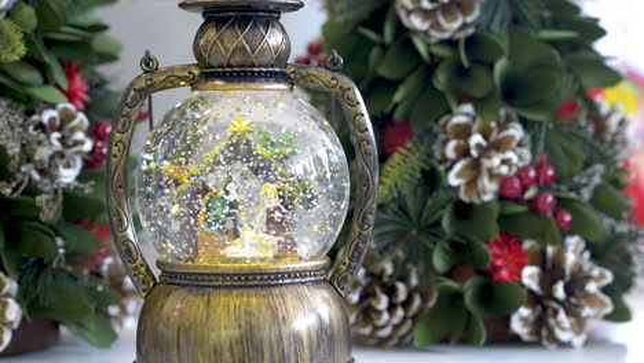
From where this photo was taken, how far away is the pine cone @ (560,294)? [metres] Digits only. 0.804
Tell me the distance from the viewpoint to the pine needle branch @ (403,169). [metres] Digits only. 0.795
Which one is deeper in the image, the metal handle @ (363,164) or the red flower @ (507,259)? red flower
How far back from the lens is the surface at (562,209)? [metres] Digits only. 0.819
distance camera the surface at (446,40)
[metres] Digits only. 0.803
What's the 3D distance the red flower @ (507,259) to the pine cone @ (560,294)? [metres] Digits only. 0.036
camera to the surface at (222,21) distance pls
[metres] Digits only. 0.658
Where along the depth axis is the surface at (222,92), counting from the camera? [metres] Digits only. 0.675
